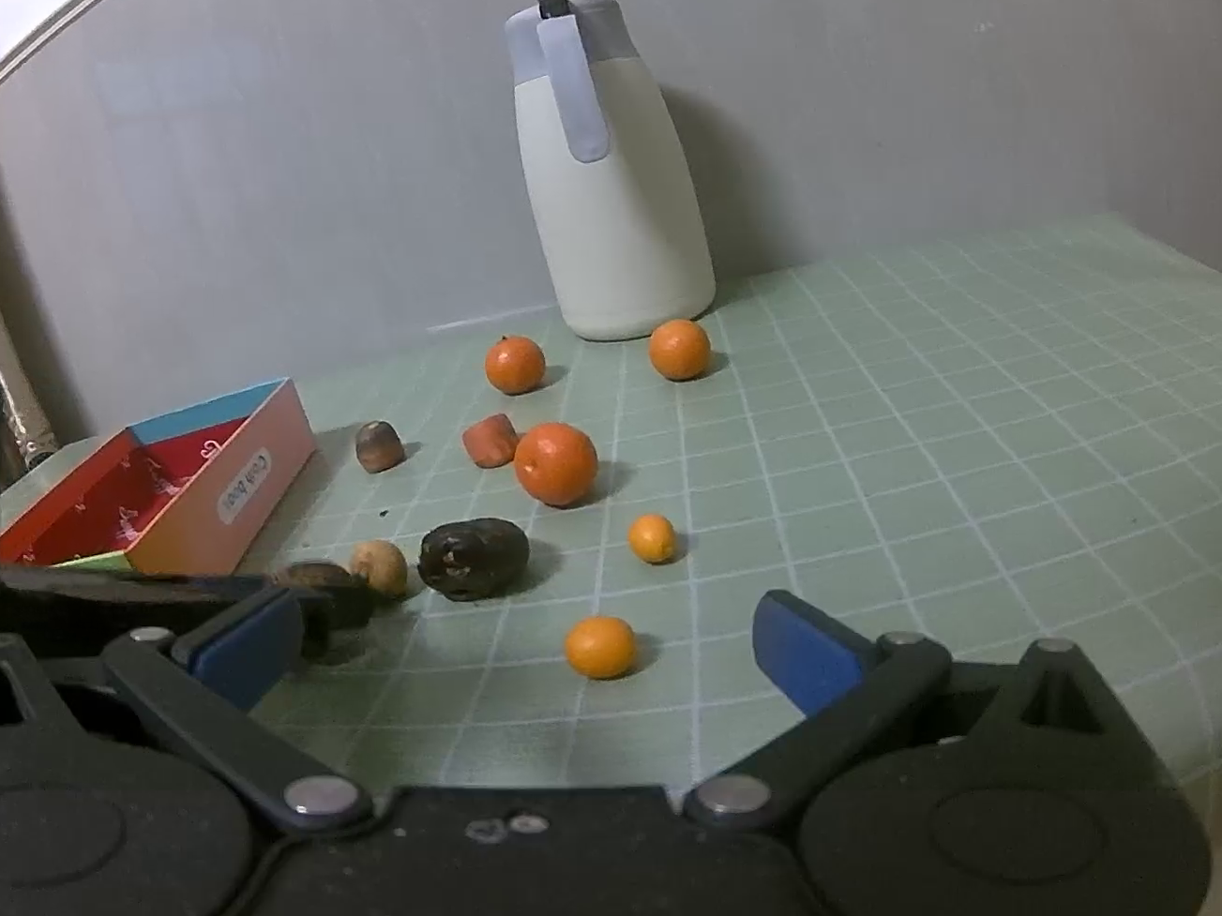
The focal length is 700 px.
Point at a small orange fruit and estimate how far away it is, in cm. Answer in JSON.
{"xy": [601, 645], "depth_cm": 21.1}
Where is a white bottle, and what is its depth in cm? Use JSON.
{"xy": [601, 150], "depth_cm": 42.5}
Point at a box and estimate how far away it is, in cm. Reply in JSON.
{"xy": [236, 467], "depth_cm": 39.4}
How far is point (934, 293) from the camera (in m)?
0.44
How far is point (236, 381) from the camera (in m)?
0.77
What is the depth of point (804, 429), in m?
0.33
